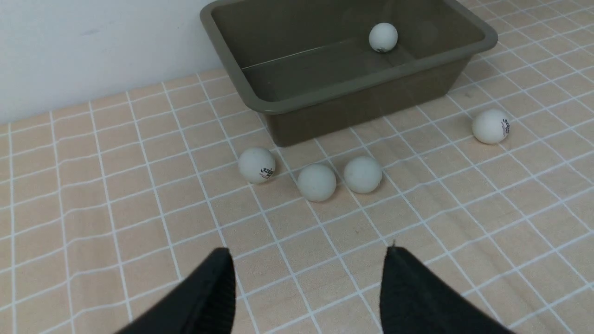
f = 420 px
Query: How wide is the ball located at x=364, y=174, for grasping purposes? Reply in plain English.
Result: Measured across, the ball located at x=364, y=174 comes to 3.8 centimeters.
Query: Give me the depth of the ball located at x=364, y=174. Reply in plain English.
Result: The ball located at x=364, y=174 sits 42.5 centimeters from the camera.
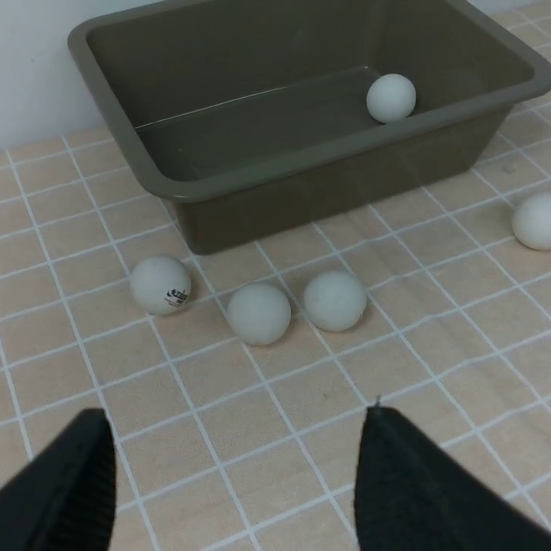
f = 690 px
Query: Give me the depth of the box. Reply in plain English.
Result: The box sits 61.0 centimeters from the camera.
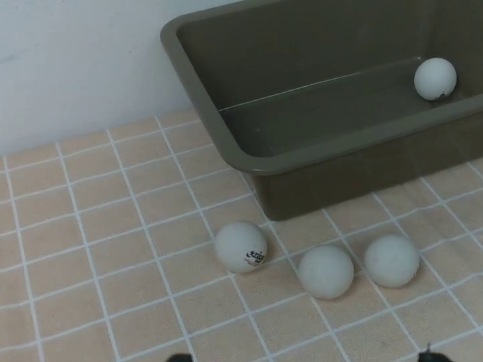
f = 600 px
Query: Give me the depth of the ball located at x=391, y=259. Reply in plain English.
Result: The ball located at x=391, y=259 sits 42.7 centimeters from the camera.
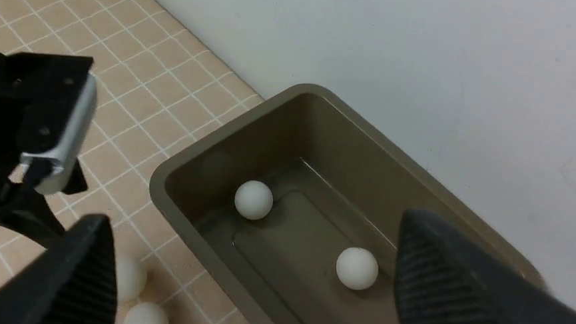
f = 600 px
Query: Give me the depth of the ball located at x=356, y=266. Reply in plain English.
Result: The ball located at x=356, y=266 sits 57.8 centimeters from the camera.
